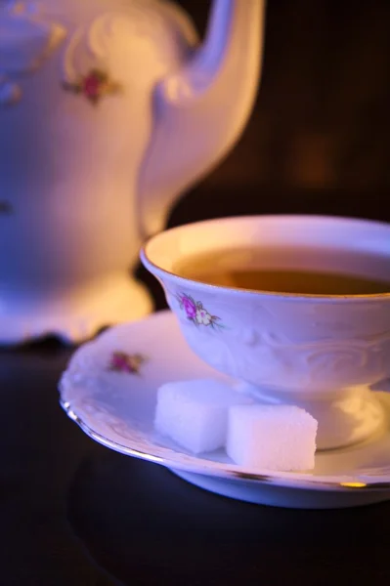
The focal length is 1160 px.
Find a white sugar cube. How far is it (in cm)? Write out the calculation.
Location: (196, 412)
Opposite edges: (154, 419), (252, 401)
Apparent size = sqrt((252 - 154)^2 + (419 - 401)^2) = 100 px
Physical size: about 2.1 cm
Depth = focal length * physical size / apparent size = 1160 * 2.1 / 100 = 24.4 cm
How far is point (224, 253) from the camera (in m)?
0.283
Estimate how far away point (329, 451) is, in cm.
24.7
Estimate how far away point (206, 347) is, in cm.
25.2
